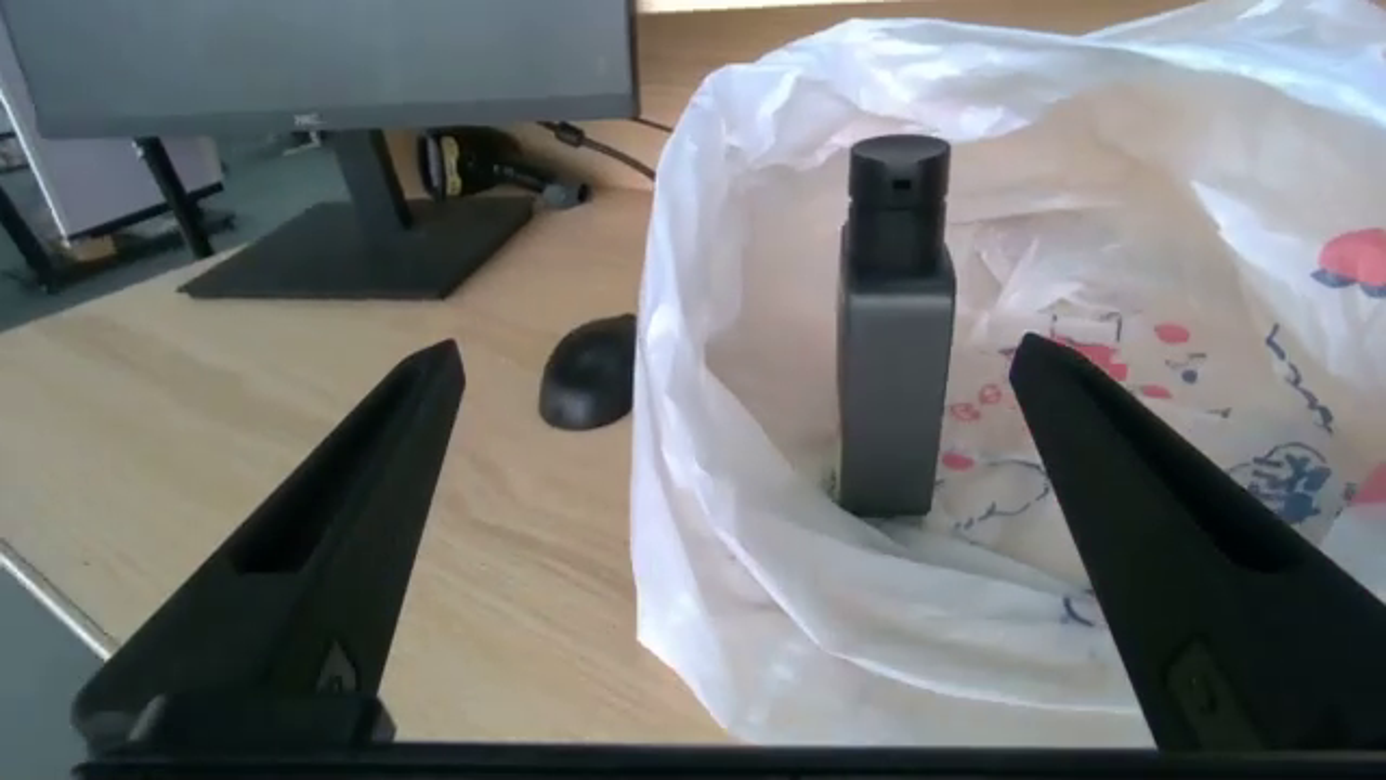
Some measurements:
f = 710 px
**Question:** What does the grey bottle seen at (893, 326) measure across? Answer in meters. Round it.
**Answer:** 0.04 m

**Question:** Please, the length of the grey bottle seen at (893, 326)? Answer in meters. Round it.
**Answer:** 0.14 m

**Question:** Give an estimate of the distance between the grey bottle seen at (893, 326) and the white bag seen at (737, 434). Answer in meters. Round it.
**Answer:** 0.06 m

